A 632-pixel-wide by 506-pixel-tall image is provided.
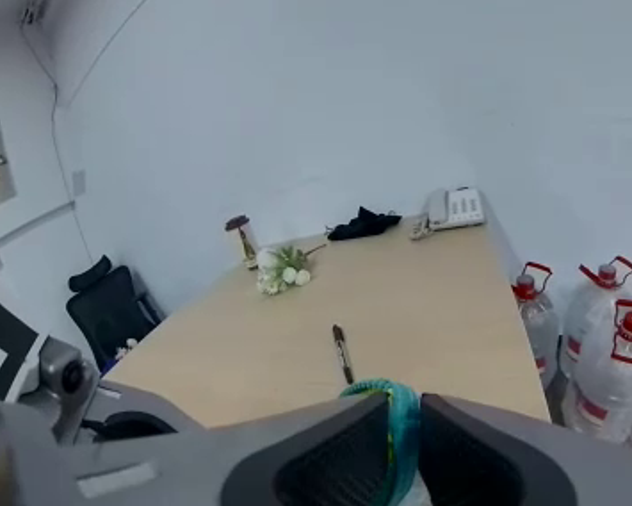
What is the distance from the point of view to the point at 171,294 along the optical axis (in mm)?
1815

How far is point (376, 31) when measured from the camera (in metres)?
0.735

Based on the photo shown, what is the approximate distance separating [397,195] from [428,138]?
224 mm

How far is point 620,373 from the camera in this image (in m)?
0.346

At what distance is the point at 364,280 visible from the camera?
2.020 feet

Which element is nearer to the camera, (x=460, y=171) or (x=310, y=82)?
(x=460, y=171)

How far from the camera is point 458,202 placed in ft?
2.422

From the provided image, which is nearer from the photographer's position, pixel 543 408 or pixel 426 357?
pixel 543 408

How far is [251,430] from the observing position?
7.3 cm

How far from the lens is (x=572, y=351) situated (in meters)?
0.619

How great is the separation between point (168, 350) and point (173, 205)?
3.203ft

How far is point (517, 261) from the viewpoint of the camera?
784 millimetres

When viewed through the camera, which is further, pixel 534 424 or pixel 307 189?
pixel 307 189

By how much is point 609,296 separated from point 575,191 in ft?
1.236

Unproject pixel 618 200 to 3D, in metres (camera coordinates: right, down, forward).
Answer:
(0.987, -0.208, 0.528)

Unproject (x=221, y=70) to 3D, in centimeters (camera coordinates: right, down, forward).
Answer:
(-42.1, -72.1, 102.7)

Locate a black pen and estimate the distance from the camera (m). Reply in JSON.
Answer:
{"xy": [342, 353], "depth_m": 0.409}

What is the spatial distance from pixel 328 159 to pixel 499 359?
2.889ft
